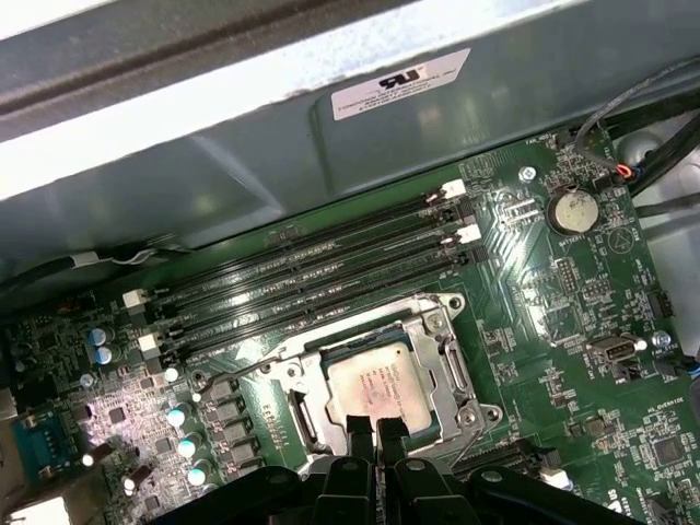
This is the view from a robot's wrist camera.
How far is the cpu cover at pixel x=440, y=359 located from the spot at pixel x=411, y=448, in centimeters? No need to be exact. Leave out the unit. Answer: 4
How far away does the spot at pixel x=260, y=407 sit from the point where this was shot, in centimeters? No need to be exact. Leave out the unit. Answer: 20
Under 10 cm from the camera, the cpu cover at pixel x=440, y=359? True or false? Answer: false
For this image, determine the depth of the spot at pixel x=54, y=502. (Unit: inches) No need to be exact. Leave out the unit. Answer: 7
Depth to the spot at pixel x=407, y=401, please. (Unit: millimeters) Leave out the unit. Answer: 196
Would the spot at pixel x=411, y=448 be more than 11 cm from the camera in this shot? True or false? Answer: true
